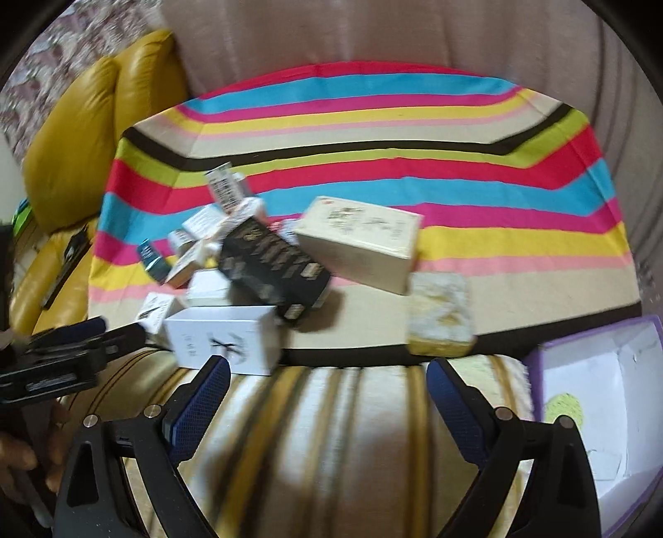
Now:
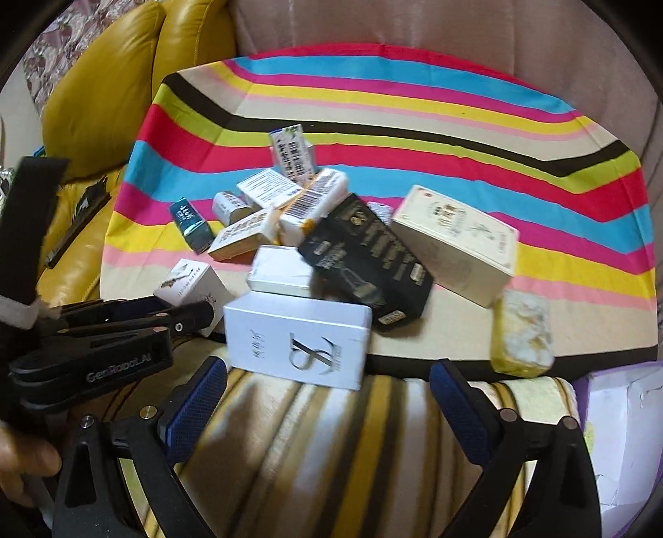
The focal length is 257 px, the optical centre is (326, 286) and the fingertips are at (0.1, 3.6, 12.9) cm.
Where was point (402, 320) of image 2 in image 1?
[304, 312]
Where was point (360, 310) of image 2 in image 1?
[265, 309]
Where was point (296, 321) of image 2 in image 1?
[210, 322]
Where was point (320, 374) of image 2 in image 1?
[236, 364]
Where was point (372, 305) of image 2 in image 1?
[277, 304]
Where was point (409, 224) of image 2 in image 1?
[304, 232]
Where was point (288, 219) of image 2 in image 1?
[214, 246]
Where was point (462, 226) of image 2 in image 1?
[356, 223]
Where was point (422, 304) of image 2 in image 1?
[315, 295]
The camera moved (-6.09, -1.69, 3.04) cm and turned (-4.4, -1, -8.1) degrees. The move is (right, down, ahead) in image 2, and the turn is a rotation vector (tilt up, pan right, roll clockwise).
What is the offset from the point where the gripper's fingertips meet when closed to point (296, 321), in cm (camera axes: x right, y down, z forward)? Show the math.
In image 1: (210, 322)
Lens distortion: too large to triangulate
Estimated depth ≈ 13.0 cm
Right of the camera = (x − centre x) × depth / focal length = (296 − 326) × 13.0 / 257 = -1.5 cm
Down from the camera = (y − centre y) × depth / focal length = (321 − 286) × 13.0 / 257 = 1.8 cm
From the fingertips = (right, down, depth) − fingertips = (-1.5, 1.8, 13.0) − (0.1, 3.6, 12.9) = (-1.6, -1.8, 0.1) cm
Would the fingertips close on that exact spot? maybe
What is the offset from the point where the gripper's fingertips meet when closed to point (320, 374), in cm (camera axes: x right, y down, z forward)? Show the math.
In image 1: (236, 364)
Lens distortion: too large to triangulate
Estimated depth ≈ 13.4 cm
Right of the camera ≈ -0.3 cm
Down from the camera ≈ 4.8 cm
From the fingertips = (right, down, depth) − fingertips = (-0.3, 4.8, 13.4) − (0.1, 3.6, 12.9) = (-0.4, 1.2, 0.5) cm
Would the fingertips close on that exact spot? maybe
